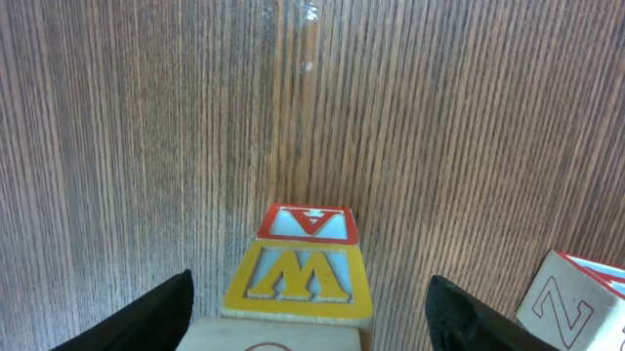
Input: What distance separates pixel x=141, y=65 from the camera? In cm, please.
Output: Somewhere near 10.8 centimetres.
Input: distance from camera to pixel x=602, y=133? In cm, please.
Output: Its depth is about 10.5 centimetres.
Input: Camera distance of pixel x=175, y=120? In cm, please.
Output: The camera is 11.3 centimetres from pixel x=175, y=120.
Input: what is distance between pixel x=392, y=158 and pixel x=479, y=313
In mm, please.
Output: Close to 56 millimetres.
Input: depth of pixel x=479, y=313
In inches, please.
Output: Depth: 2.7 inches.
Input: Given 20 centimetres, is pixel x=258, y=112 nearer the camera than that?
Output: Yes.
